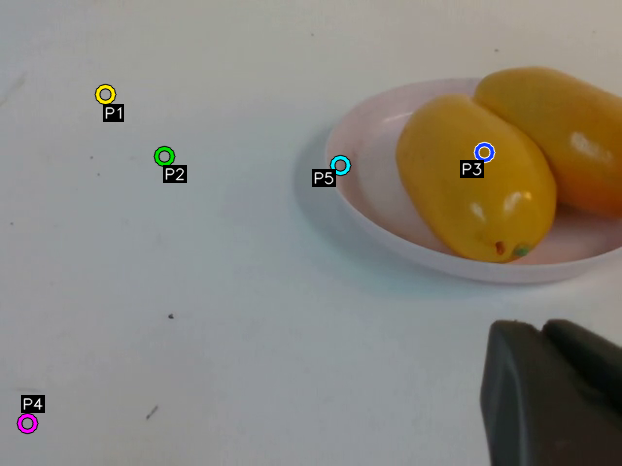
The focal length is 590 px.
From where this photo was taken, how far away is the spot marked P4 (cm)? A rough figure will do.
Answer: 24
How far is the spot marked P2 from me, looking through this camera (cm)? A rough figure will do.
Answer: 37
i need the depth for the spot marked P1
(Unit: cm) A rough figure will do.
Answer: 43
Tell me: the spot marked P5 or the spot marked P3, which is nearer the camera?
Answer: spot marked P3
